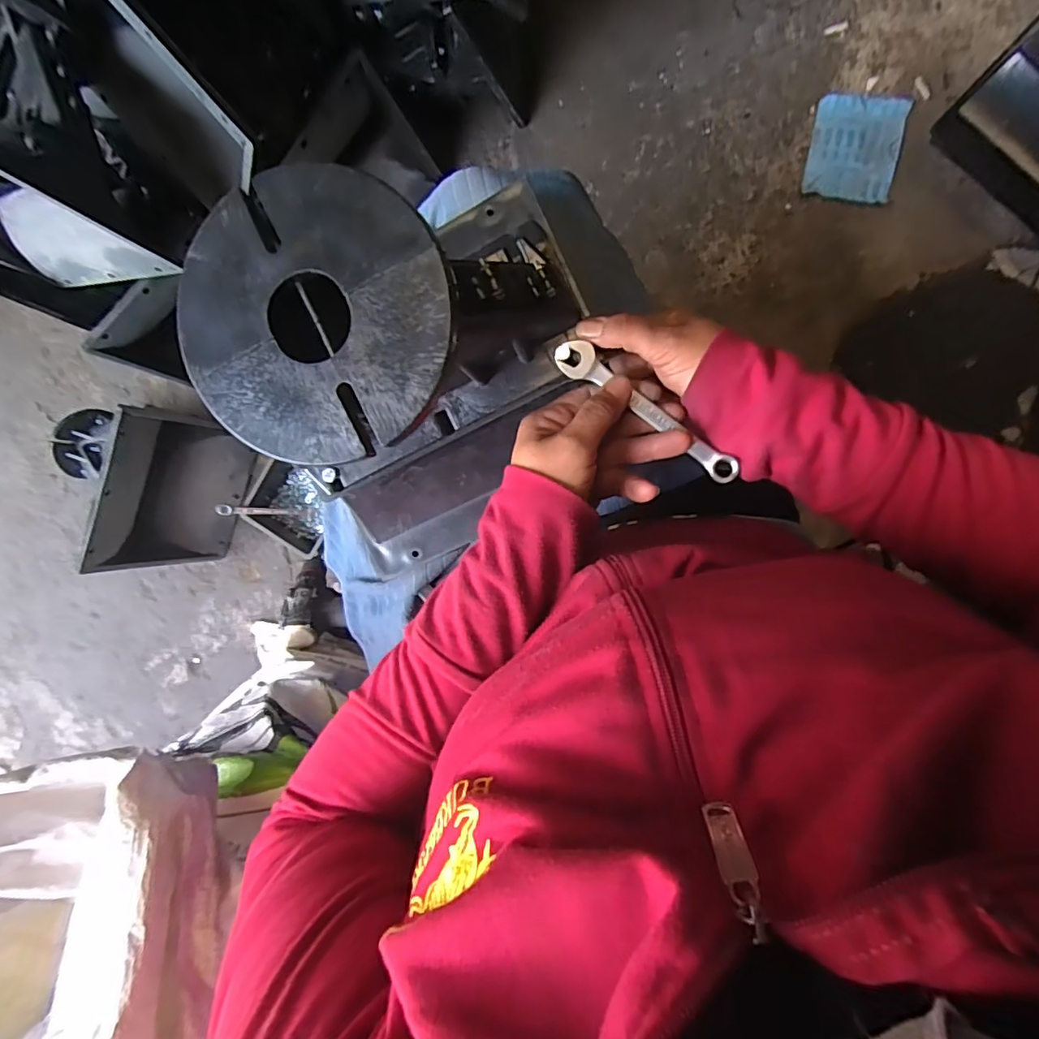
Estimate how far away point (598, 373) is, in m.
0.345
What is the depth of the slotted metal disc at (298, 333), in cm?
22.3
